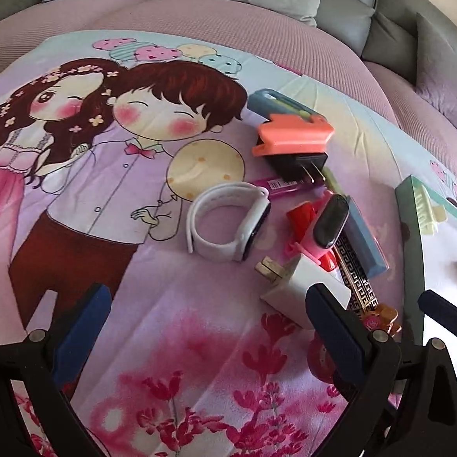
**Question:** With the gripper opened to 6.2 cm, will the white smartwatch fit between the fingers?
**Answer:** Yes

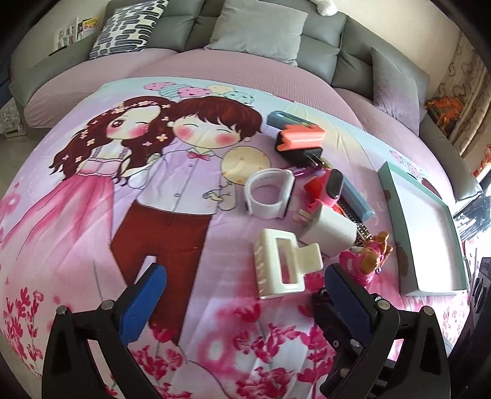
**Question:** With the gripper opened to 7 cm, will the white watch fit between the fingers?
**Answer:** Yes

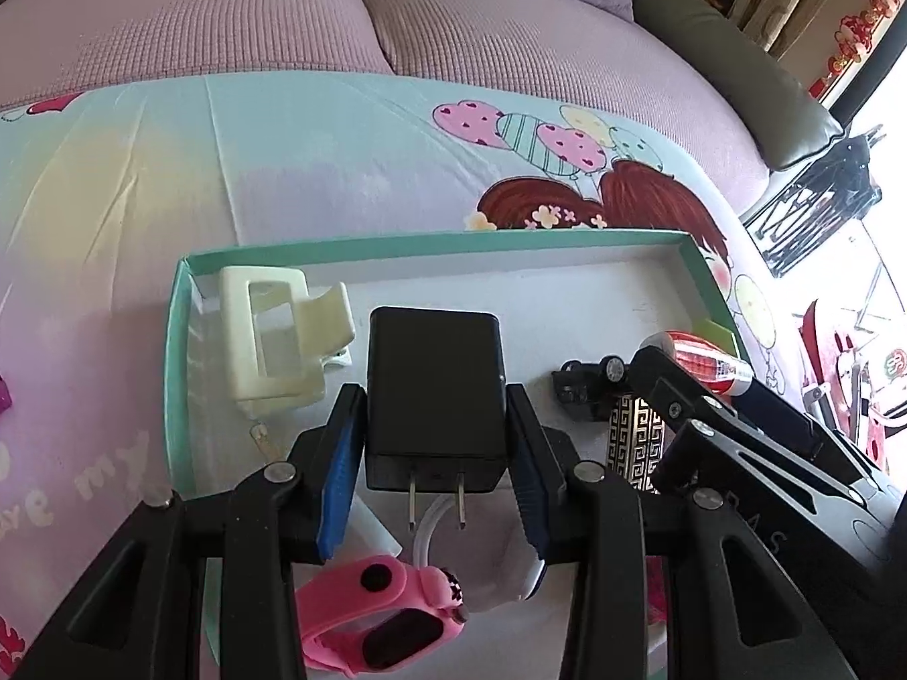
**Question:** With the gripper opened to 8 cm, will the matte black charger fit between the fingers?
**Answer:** Yes

